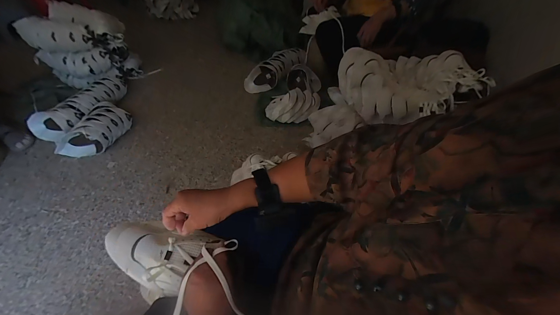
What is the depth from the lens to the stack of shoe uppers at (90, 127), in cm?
114.7
